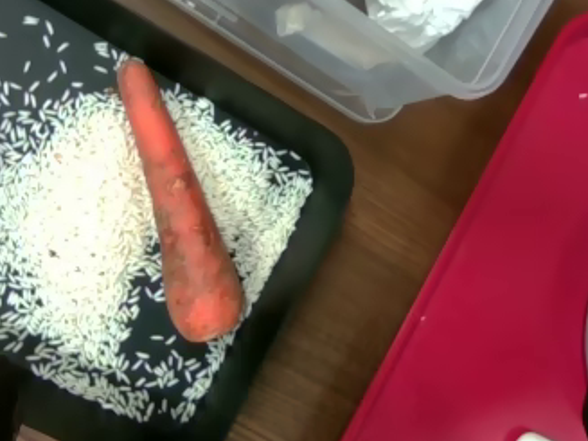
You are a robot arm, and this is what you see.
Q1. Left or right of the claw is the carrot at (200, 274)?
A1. Left, I think.

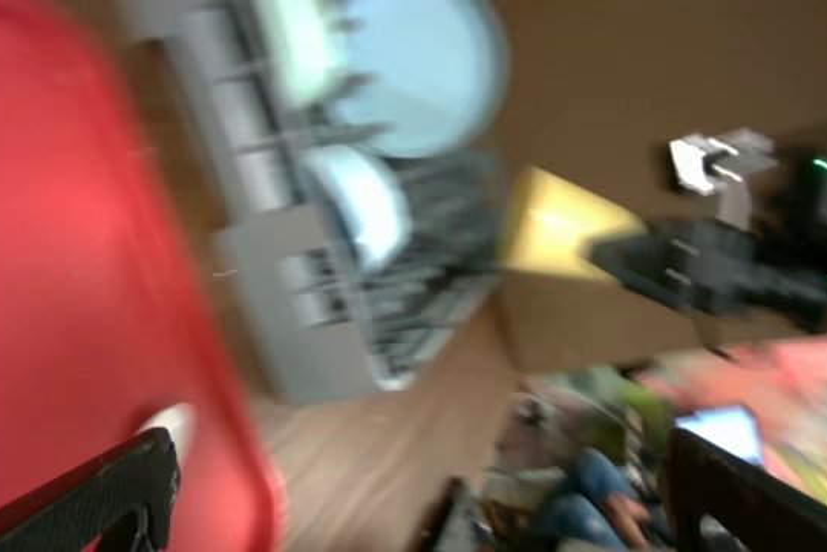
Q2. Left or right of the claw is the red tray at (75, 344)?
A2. Left, I think.

